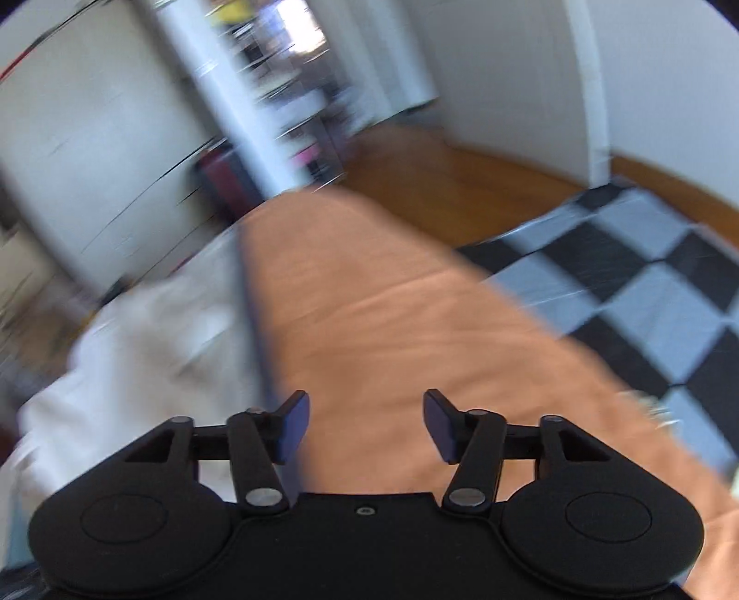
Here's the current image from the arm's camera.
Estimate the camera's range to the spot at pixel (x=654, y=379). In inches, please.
20.2 inches.
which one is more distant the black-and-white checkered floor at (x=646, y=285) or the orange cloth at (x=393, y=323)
The black-and-white checkered floor.
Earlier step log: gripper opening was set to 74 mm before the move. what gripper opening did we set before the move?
It was set to 74 mm.
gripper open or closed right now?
Open, fingers apart.
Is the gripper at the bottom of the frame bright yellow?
No, it's black.
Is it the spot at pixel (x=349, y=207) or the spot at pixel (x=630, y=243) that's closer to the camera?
The spot at pixel (x=349, y=207).
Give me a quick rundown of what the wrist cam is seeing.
The camera is tilted over an orange cloth-like surface, with a rumpled white fabric on the left and a checkered floor on the right. Behind that there's a patch of brown floor, pale walls or doors, and cluttered shelves. The black gripper is at the bottom edge and the image is a bit blurry.
